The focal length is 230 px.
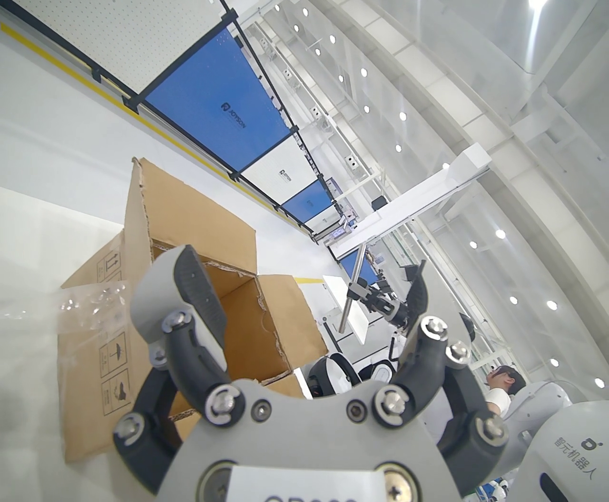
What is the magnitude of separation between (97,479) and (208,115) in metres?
2.836

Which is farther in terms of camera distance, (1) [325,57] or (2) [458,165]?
(1) [325,57]

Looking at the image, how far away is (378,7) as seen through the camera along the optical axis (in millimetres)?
7371

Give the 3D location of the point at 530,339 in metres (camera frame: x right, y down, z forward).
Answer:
(8.123, 3.265, 7.764)

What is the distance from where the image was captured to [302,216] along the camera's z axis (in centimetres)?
544.7

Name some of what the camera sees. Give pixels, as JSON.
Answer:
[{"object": "box", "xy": [191, 213]}]

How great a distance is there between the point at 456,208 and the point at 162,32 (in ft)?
31.773

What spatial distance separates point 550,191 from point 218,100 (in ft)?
28.635

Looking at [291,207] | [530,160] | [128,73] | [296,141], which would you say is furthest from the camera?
[530,160]

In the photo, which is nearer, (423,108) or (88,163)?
(88,163)

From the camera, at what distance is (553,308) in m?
6.882

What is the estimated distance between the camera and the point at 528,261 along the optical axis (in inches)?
279.65

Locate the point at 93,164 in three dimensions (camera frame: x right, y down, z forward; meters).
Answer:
(-1.224, -0.491, 1.203)

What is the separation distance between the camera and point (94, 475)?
0.778 feet

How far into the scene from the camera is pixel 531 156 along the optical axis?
6209 mm

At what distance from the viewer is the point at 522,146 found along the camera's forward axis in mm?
6317

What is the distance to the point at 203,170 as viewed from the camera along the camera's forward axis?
2.561 meters

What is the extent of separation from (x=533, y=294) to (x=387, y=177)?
651.9cm
